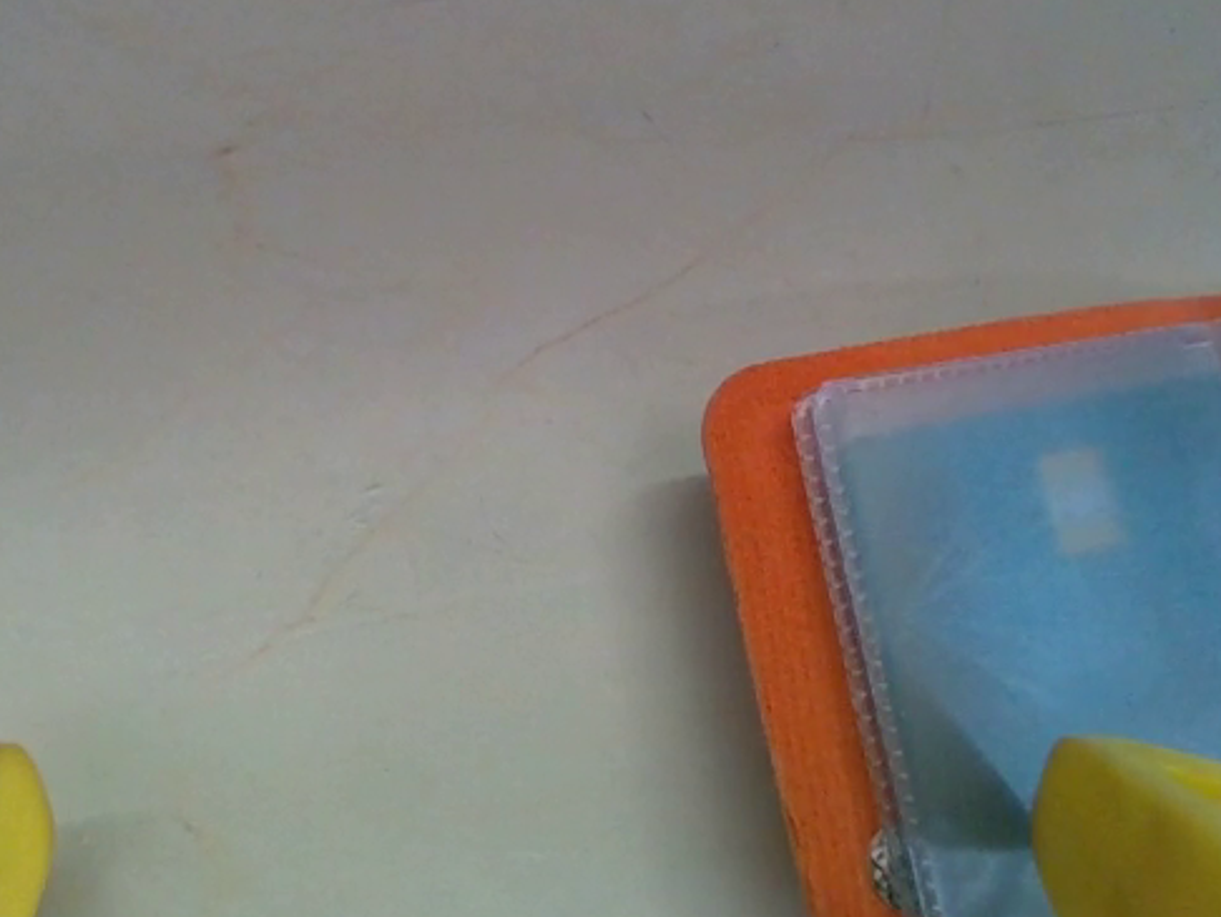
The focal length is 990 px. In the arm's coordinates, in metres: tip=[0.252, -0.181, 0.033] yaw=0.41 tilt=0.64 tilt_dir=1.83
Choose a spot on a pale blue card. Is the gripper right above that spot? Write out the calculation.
Pale blue card: at (1074, 553)
Where the gripper would land: (519, 764)
Error right in the picture ≈ 0.055 m
Error up in the picture ≈ 0.022 m
Picture right, in the arm's axes = (cos(yaw), sin(yaw)) = (cos(0.41), sin(0.41)) = (0.917, 0.399)
Picture up, in the arm's axes = (-sin(yaw), cos(yaw)) = (-0.399, 0.917)
Move = error right · picture right + error up · picture up = 0.055 · (0.917, 0.399) + 0.022 · (-0.399, 0.917) = (0.042, 0.042) m
Target = tip + move = (0.252, -0.181) + (0.042, 0.042) = (0.294, -0.139) m
Distance to move = √(0.042² + 0.042²) = 0.059 m
Lined up (within 0.02 m)? 0.059 ≥ 0.02, so no
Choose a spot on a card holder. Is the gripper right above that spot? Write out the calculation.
Card holder: at (785, 654)
Where the gripper would land: (519, 764)
Error right in the picture ≈ 0.025 m
Error up in the picture ≈ 0.013 m
Picture right, in the arm's axes = (cos(yaw), sin(yaw)) = (cos(0.41), sin(0.41)) = (0.917, 0.399)
Picture up, in the arm's axes = (-sin(yaw), cos(yaw)) = (-0.399, 0.917)
Move = error right · picture right + error up · picture up = 0.025 · (0.917, 0.399) + 0.013 · (-0.399, 0.917) = (0.018, 0.022) m
Target = tip + move = (0.252, -0.181) + (0.018, 0.022) = (0.270, -0.159) m
Distance to move = √(0.018² + 0.022²) = 0.028 m
Lined up (within 0.02 m)? 0.028 ≥ 0.02, so no
